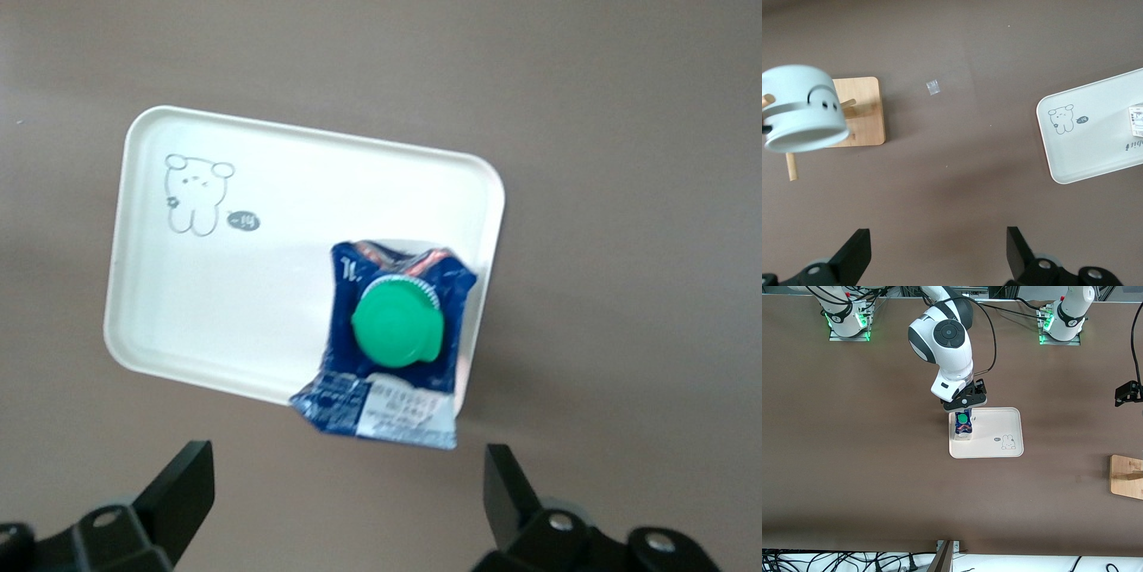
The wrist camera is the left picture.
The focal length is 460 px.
For alignment with the green cap located at <398, 325>, is a rightward move of the end effector required?
1) Yes
2) No
=> 1)
wrist view, how much up or down to line the jaws with the green cap located at <398, 325>?
1) down 1.8 in
2) up 1.8 in
=> 2)
